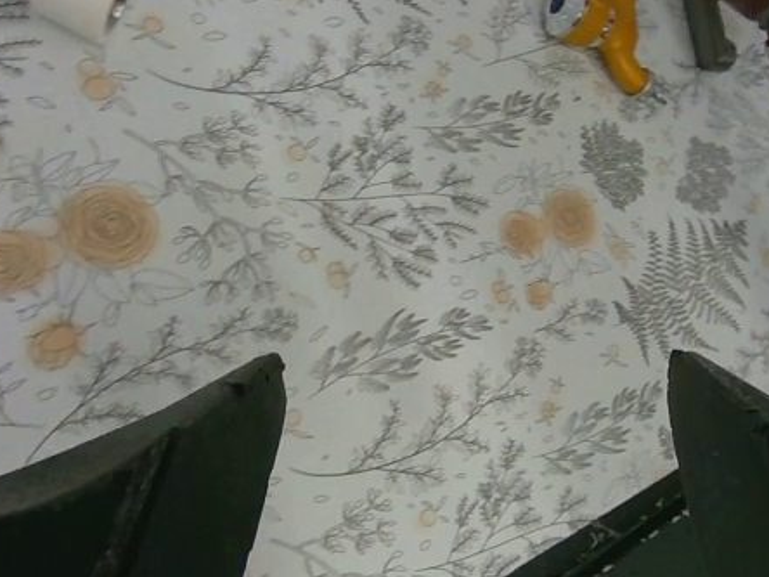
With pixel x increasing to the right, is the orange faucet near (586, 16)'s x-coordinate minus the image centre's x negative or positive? positive
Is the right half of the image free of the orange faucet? no
